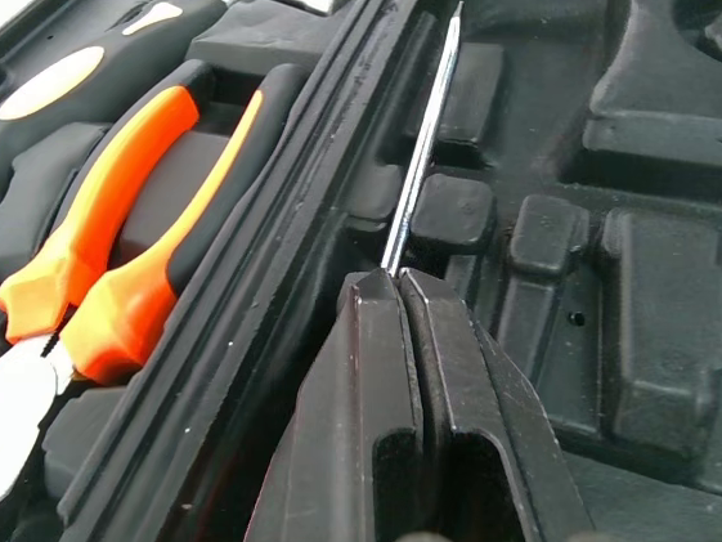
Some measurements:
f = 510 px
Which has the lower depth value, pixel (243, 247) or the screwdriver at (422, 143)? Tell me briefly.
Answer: Pixel (243, 247) is closer.
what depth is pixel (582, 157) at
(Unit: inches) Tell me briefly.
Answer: It's roughly 5.1 inches from the lens.
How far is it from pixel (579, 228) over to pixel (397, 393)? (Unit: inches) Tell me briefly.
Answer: 2.7 inches
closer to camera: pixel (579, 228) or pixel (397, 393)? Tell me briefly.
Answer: Pixel (397, 393), by the look of it.
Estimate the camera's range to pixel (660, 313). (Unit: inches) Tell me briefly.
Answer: Maybe 3.8 inches.
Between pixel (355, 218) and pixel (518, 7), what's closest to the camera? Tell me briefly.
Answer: Pixel (355, 218), it seems.
